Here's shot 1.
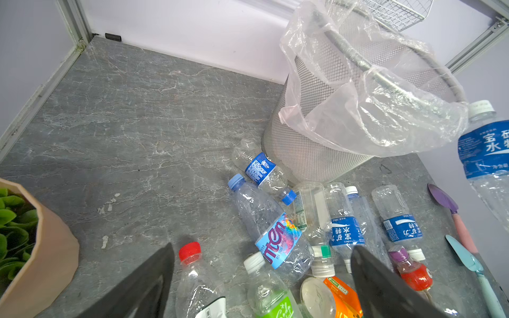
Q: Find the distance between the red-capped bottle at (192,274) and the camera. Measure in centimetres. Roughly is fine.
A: approximately 26cm
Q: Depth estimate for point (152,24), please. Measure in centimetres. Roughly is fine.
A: approximately 49cm
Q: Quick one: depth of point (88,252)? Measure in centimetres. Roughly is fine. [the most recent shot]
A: approximately 26cm
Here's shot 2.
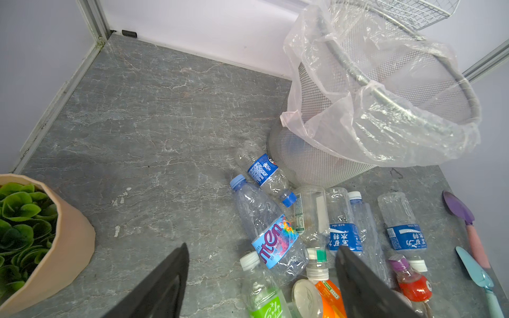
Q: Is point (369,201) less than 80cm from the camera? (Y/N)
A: Y
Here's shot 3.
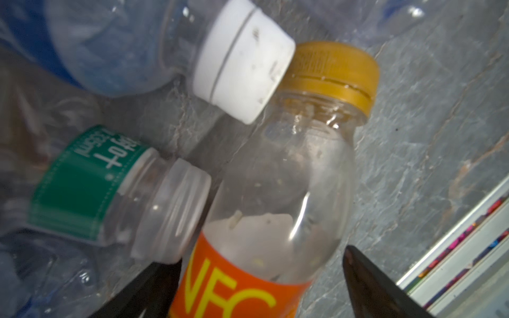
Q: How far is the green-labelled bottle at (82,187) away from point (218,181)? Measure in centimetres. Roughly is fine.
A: approximately 6cm
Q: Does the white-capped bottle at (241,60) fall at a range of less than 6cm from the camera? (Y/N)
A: Y
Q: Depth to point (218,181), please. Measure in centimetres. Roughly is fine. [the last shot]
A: approximately 10cm
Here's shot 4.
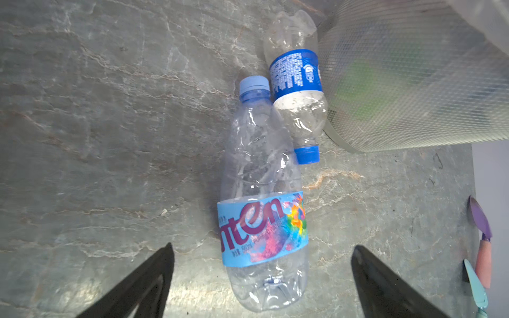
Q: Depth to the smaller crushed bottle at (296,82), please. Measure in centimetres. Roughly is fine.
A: approximately 19cm
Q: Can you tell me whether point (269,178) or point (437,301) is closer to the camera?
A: point (269,178)
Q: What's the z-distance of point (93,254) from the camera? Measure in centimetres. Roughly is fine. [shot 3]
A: approximately 11cm
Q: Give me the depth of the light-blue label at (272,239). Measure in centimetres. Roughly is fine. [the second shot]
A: approximately 32cm
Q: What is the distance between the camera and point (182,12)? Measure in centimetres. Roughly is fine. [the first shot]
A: approximately 48cm
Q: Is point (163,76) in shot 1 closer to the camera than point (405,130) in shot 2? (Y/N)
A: N
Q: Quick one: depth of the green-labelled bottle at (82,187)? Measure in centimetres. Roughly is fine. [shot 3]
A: approximately 7cm
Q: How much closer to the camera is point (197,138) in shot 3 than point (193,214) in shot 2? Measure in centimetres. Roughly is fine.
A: 25cm
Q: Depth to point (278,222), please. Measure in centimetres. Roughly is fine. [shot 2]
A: approximately 34cm
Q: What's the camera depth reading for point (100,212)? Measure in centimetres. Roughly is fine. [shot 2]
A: approximately 31cm
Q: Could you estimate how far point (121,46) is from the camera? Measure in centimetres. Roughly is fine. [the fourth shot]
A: approximately 16cm
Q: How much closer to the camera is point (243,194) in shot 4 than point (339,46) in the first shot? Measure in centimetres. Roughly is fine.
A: 6cm
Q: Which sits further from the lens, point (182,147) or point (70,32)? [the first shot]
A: point (70,32)
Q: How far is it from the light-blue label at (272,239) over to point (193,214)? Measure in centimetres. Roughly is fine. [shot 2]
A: approximately 16cm
